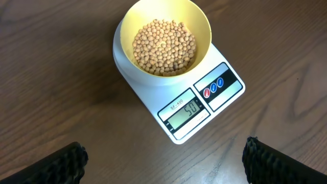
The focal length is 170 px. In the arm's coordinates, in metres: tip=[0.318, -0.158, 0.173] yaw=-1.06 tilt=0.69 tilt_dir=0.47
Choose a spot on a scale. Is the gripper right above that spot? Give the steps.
Scale: at (153, 96)
Spot straight below the gripper: (160, 138)
Gap right in the image ≈ -0.013 m
Gap up in the image ≈ 0.065 m
Image right, in the arm's axes = (cos(yaw), sin(yaw)) = (cos(-1.06), sin(-1.06)) = (0.489, -0.872)
Image up, in the arm's axes = (-sin(yaw), cos(yaw)) = (0.872, 0.489)
Move = gap right × image right + gap up × image up = -0.013 × (0.489, -0.872) + 0.065 × (0.872, 0.489) = (0.050, 0.043) m
Target = tip + move = (0.318, -0.158) + (0.050, 0.043) = (0.368, -0.115) m
Length of the move = √(0.050² + 0.043²) = 0.066 m
Lined up (within 0.02 m)? 0.066 ≥ 0.02, so no
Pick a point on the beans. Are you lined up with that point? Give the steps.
Beans: at (163, 46)
Spot straight below the gripper: (160, 138)
Gap right in the image ≈ 0.002 m
Gap up in the image ≈ 0.137 m
Image right, in the arm's axes = (cos(yaw), sin(yaw)) = (cos(-1.06), sin(-1.06)) = (0.489, -0.872)
Image up, in the arm's axes = (-sin(yaw), cos(yaw)) = (0.872, 0.489)
Move = gap right × image right + gap up × image up = 0.002 × (0.489, -0.872) + 0.137 × (0.872, 0.489) = (0.120, 0.065) m
Target = tip + move = (0.318, -0.158) + (0.120, 0.065) = (0.438, -0.093) m
Length of the move = √(0.120² + 0.065²) = 0.136 m
Lined up (within 0.02 m)? 0.136 ≥ 0.02, so no
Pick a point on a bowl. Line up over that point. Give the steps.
Bowl: at (201, 21)
Spot straight below the gripper: (160, 138)
Gap right in the image ≈ 0.055 m
Gap up in the image ≈ 0.161 m
Image right, in the arm's axes = (cos(yaw), sin(yaw)) = (cos(-1.06), sin(-1.06)) = (0.489, -0.872)
Image up, in the arm's axes = (-sin(yaw), cos(yaw)) = (0.872, 0.489)
Move = gap right × image right + gap up × image up = 0.055 × (0.489, -0.872) + 0.161 × (0.872, 0.489) = (0.167, 0.031) m
Target = tip + move = (0.318, -0.158) + (0.167, 0.031) = (0.485, -0.127) m
Length of the move = √(0.167² + 0.031²) = 0.170 m
Lined up already (within 0.02 m)? 0.170 ≥ 0.02, so no
